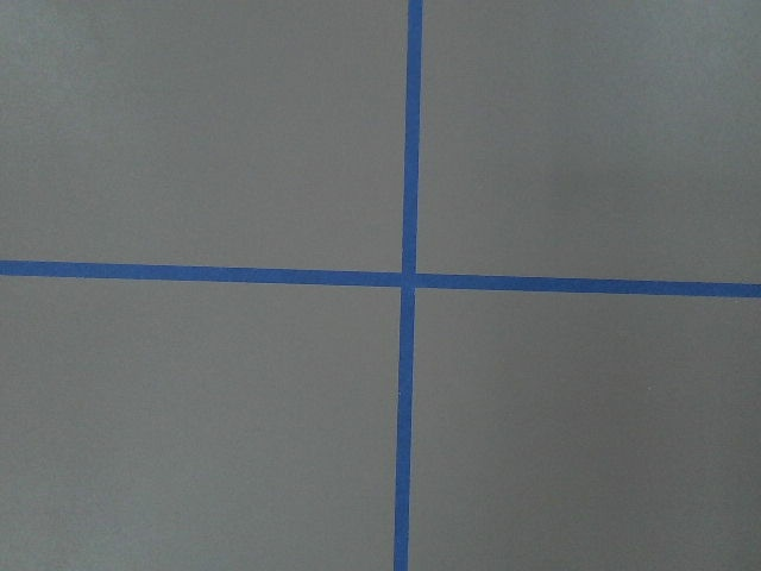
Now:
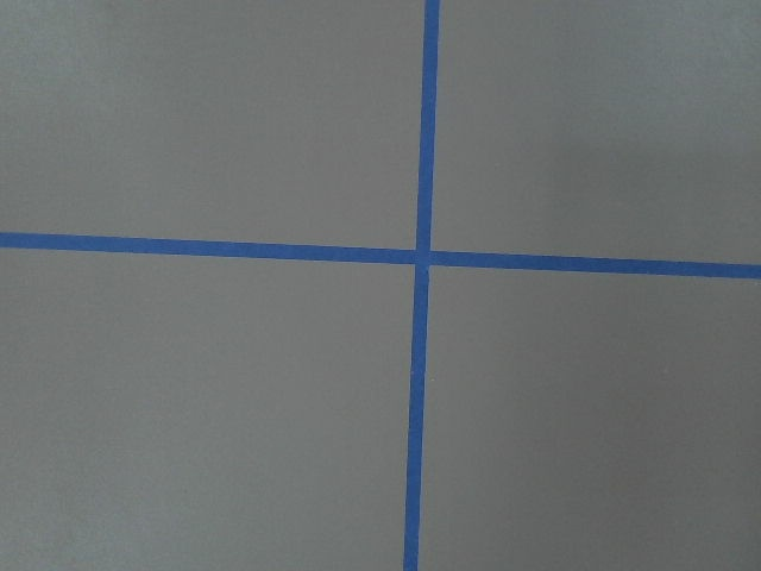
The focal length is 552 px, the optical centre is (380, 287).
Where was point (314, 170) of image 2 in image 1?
[301, 196]
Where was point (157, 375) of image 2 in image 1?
[149, 398]
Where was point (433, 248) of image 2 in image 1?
[418, 270]
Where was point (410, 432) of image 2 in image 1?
[398, 451]
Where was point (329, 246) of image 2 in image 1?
[317, 270]
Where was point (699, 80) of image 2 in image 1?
[678, 103]
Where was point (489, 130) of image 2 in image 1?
[472, 154]
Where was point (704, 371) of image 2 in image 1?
[685, 388]
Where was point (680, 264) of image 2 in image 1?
[661, 284]
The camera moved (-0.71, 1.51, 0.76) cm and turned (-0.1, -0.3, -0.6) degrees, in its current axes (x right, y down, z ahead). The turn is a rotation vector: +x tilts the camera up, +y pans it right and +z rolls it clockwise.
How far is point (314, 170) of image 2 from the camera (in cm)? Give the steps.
In image 1: (301, 196)
Lens distortion: small
Without the rotation = (301, 196) rotated by (0.1, 0.3, 0.6) degrees = (305, 194)
Parallax in y = 194 - 170 = 24 px
Pixels from centre = 194 - 287 = -93 px
Depth = (focal length * move down - pixels from centre * move ahead) / parallax = (552 * 1.51 - (-93) * 0.76) / 24 = (833.52 - (-70.68)) / 24 = 904.2 / 24 = 37.7 cm
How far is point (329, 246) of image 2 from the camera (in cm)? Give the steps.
In image 1: (317, 270)
Lens distortion: small
Without the rotation = (317, 270) rotated by (0.1, 0.3, 0.6) degrees = (320, 268)
Parallax in y = 268 - 246 = 22 px
Pixels from centre = 268 - 287 = -19 px
Depth = (focal length * move down - pixels from centre * move ahead) / parallax = (552 * 1.51 - (-19) * 0.76) / 22 = (833.52 - (-14.44)) / 22 = 847.96 / 22 = 38.5 cm
